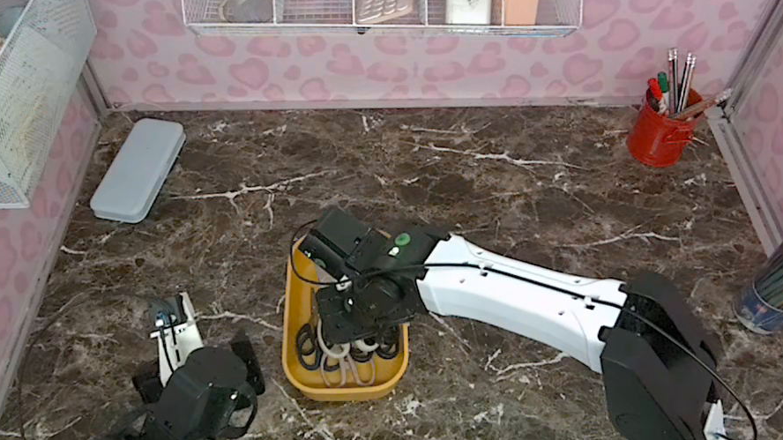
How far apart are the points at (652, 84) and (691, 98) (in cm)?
7.0
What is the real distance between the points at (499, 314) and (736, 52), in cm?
87.3
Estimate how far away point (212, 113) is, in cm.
123.2
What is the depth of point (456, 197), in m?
1.102
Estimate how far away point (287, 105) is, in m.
1.259
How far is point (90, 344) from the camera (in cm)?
94.1
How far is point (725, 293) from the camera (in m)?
0.982
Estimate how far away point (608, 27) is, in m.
1.153
